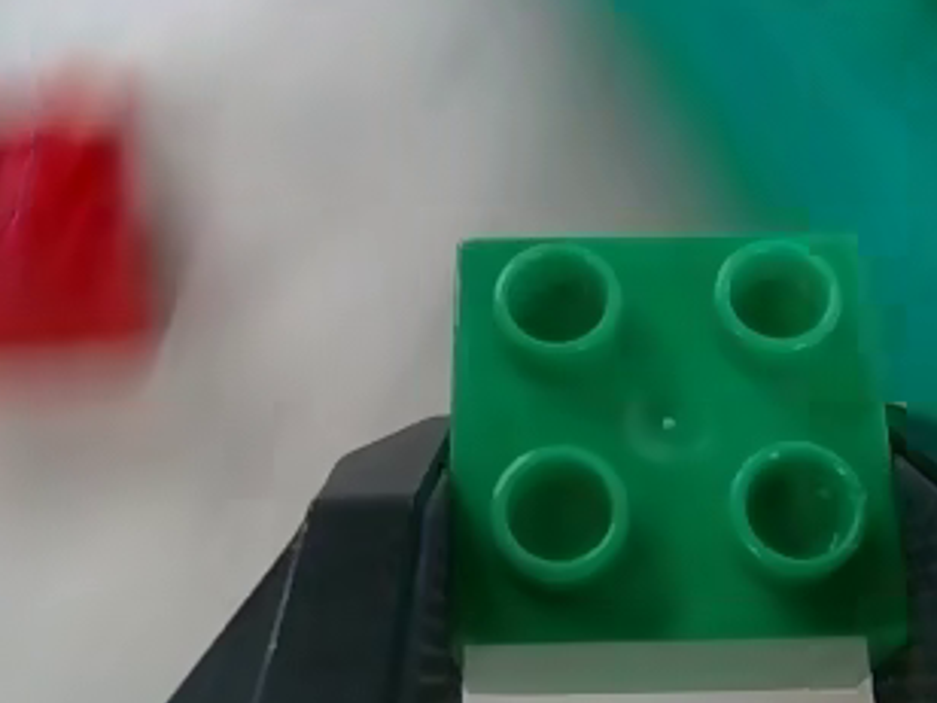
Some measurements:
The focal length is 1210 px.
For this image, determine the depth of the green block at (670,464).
Approx. 8.6cm

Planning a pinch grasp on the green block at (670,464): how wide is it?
Approx. 3.2cm

